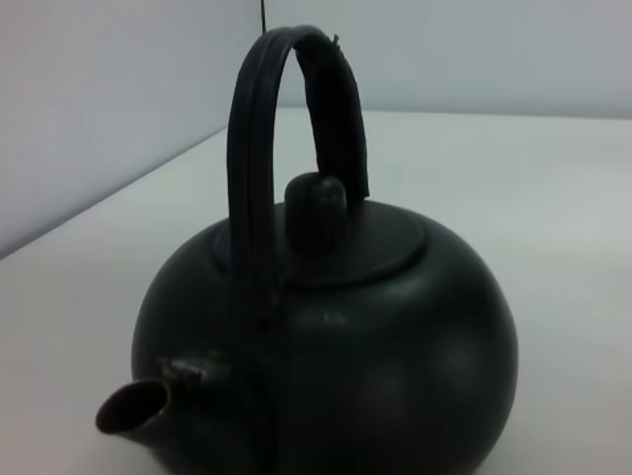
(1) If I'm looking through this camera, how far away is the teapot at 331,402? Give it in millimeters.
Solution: approx. 231 mm
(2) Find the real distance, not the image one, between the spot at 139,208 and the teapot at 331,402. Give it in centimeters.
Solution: approx. 36.9 cm
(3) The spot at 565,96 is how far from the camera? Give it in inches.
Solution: approx. 28.6 in
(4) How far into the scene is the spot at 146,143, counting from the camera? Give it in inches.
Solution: approx. 25.3 in
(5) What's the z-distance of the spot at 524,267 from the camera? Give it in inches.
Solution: approx. 17.7 in
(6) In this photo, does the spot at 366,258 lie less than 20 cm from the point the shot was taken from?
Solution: no
